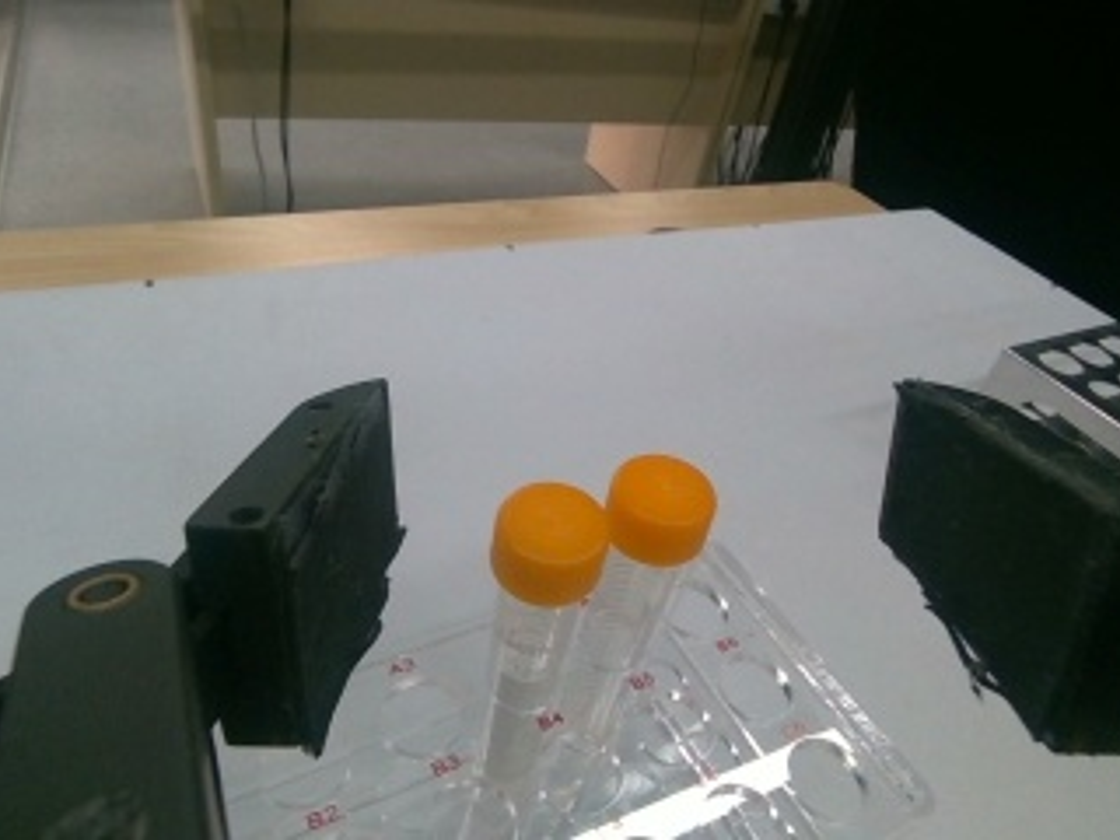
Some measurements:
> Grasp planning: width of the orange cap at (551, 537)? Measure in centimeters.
2.0 centimeters
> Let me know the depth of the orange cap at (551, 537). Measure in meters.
0.132 meters
